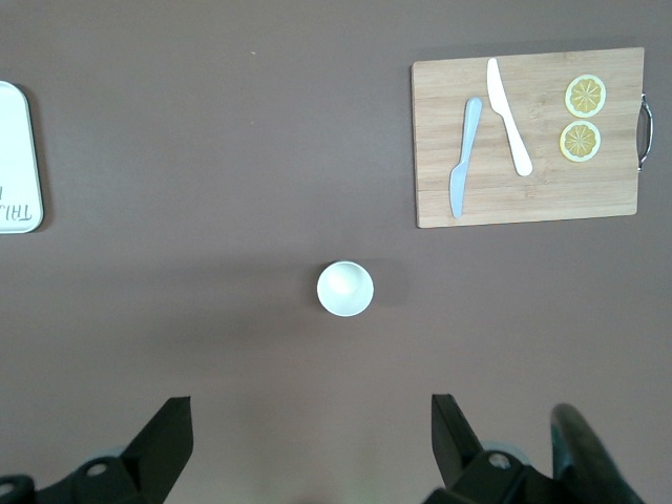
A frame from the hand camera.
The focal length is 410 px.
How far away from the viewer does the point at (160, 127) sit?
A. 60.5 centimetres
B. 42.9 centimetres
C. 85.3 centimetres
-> A
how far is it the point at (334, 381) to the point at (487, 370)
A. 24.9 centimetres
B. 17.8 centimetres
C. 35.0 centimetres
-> A
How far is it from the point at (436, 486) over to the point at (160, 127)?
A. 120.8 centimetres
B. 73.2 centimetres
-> B
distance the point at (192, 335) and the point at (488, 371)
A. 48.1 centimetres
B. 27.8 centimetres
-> A
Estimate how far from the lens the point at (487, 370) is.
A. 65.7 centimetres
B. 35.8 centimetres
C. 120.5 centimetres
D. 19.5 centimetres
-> A
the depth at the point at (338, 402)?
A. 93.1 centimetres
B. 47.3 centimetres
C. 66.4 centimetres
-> C
